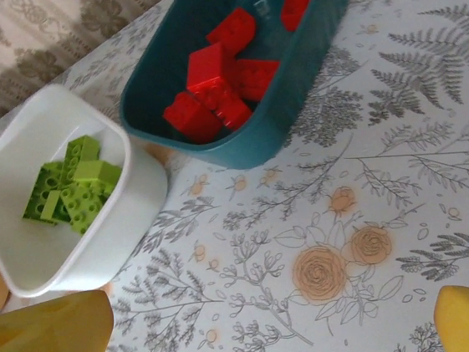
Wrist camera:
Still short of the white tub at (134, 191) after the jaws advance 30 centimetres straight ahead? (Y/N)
N
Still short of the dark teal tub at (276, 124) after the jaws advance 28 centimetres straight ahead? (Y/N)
N
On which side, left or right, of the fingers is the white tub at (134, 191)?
Left
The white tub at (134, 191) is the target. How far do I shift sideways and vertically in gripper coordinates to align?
11.3 centimetres to the left, 5.0 centimetres down
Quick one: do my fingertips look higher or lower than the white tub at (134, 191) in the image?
Lower
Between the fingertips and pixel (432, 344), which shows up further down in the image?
Pixel (432, 344)
